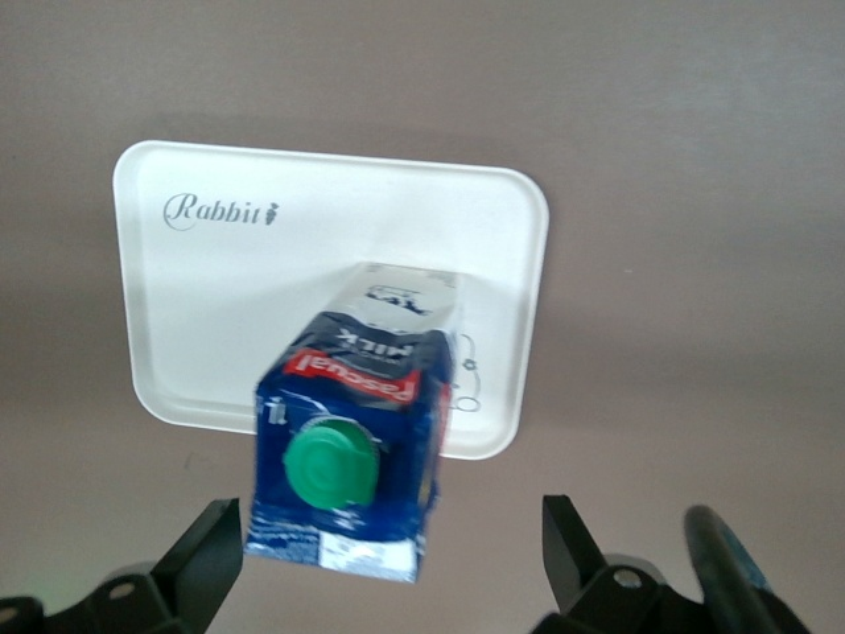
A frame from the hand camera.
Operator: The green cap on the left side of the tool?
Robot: Yes.
